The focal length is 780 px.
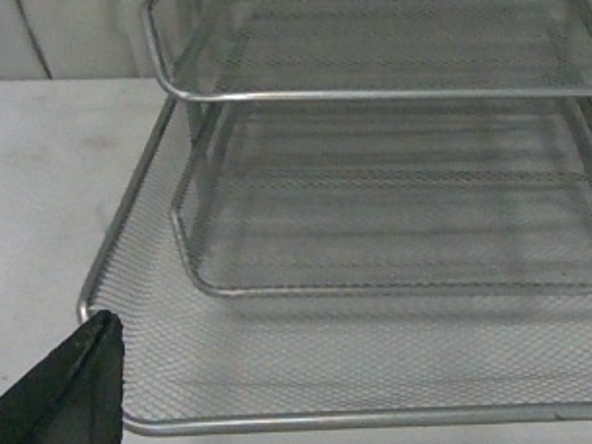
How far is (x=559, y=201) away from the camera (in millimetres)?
544

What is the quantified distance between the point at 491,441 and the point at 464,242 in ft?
0.515

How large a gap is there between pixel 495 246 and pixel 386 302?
0.090 m

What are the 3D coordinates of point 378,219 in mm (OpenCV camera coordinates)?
(58, -3, 542)

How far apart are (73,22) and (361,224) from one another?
0.345 m

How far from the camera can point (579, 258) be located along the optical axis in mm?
500

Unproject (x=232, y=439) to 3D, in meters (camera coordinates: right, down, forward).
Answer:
(-0.031, 0.109, 0.410)

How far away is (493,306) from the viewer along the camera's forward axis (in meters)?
0.470

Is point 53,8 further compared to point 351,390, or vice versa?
point 53,8

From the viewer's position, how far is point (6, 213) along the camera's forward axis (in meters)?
0.580

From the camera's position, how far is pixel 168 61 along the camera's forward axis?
36.5 cm

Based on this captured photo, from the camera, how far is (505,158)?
584 mm

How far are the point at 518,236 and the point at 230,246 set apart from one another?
0.195 m

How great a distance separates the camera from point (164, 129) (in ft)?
1.270

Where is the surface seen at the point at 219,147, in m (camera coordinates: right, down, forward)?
(-0.060, -0.060, 0.614)

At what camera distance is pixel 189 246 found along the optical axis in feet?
1.437

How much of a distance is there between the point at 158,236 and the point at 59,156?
289mm

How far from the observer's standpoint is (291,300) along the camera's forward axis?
48.9 centimetres

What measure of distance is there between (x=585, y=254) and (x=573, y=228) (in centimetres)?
2.5
